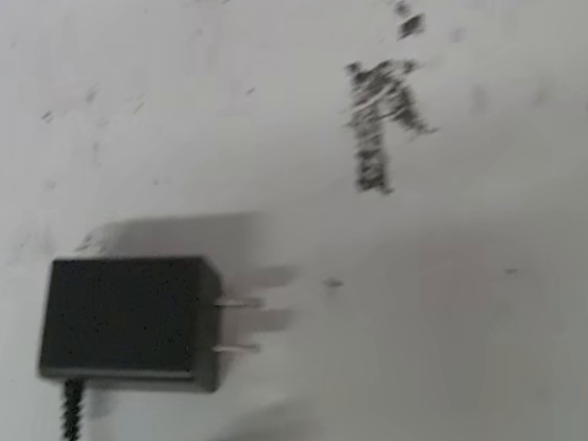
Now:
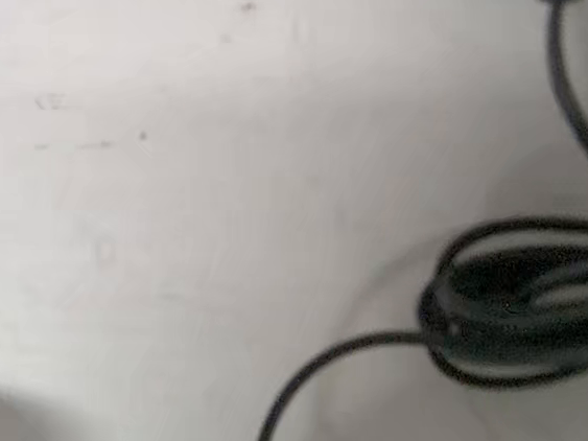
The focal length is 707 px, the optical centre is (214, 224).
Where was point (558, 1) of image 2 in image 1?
[71, 439]
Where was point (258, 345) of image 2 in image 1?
out of view
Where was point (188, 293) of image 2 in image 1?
out of view
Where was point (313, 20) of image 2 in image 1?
out of view
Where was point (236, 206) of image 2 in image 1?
out of view
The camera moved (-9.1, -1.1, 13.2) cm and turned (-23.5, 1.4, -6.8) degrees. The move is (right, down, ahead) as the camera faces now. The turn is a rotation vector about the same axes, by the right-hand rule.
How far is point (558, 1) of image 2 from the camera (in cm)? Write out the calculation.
Match in image 1: (71, 439)
Lens distortion: small, but non-square pixels can throw off triangulation
Depth ≈ 8.9 cm
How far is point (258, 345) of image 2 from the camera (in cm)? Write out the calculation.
Match in image 1: out of view, so can't triangulate
Depth ≈ 10.2 cm
